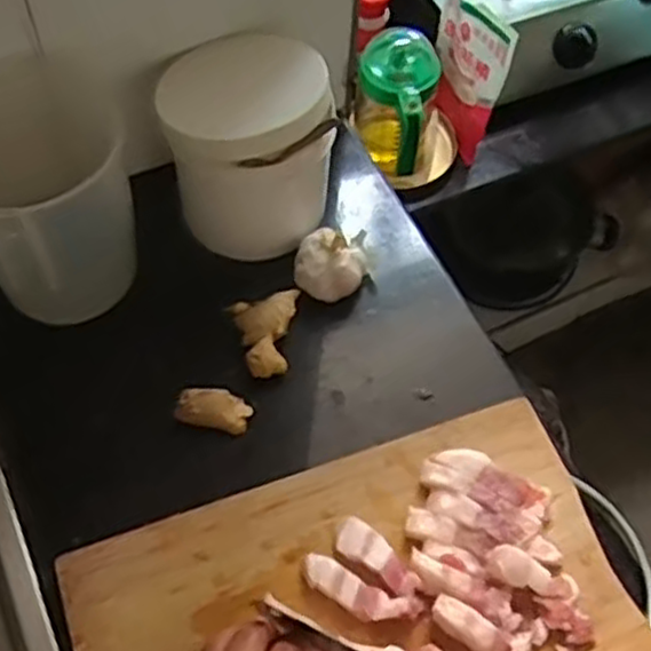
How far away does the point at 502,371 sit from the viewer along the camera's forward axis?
25.04 inches

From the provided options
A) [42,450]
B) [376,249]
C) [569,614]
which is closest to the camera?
[569,614]

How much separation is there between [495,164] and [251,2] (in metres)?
0.404

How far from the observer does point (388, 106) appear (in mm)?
867

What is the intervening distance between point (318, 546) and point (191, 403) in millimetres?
134

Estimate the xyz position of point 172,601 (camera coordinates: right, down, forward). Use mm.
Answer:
(-95, 171, 525)

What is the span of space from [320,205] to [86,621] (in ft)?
1.139

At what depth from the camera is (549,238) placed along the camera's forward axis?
145.6 centimetres

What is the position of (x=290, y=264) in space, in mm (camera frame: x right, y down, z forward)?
(-28, -48, 661)

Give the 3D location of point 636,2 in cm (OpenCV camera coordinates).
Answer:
(36.6, -37.9, 96.1)

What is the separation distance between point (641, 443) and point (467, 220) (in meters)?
0.507

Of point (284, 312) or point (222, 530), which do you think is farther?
point (284, 312)

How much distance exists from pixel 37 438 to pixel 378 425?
24.1 cm

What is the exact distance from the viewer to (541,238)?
1448 mm

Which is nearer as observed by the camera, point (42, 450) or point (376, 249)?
point (42, 450)

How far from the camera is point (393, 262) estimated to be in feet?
2.195

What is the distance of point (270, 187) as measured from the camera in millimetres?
603

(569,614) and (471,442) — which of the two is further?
(471,442)

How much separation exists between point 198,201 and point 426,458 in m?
0.259

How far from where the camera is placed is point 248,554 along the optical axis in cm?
54.5

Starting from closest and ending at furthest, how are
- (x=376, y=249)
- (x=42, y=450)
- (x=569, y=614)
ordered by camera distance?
(x=569, y=614)
(x=42, y=450)
(x=376, y=249)

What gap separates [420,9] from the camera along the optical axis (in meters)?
0.925

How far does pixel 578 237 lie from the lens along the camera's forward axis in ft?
4.855
